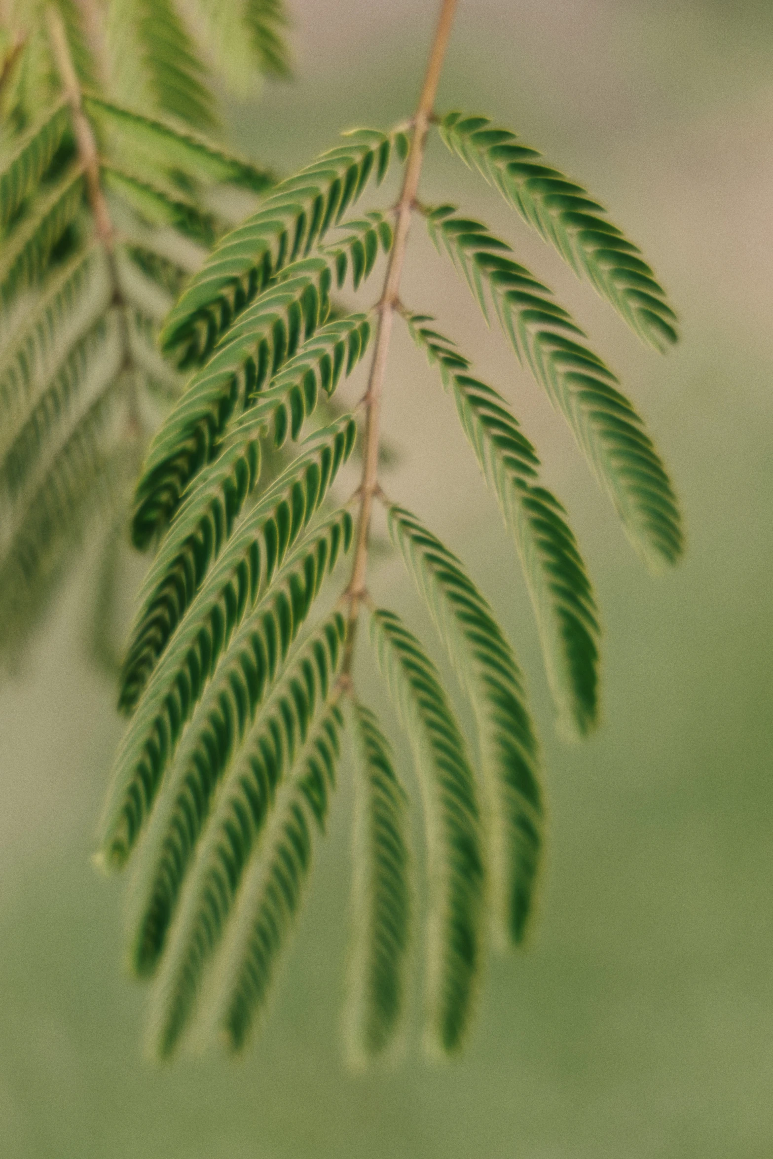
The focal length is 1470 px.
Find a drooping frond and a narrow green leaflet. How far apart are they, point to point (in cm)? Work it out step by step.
Drooping frond: at (440, 829), depth ≈ 30.2 cm
Narrow green leaflet: at (211, 633), depth ≈ 28.5 cm
Offset in the image plane ≈ 6.1 cm
Depth offset = 30.2 - 28.5 = 1.7 cm
Total distance = √(offset in the image plane² + depth offset²) = √(6.1² + 1.7²) = 6.3 cm
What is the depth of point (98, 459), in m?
0.40
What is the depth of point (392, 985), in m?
0.32
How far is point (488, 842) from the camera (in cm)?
29.4
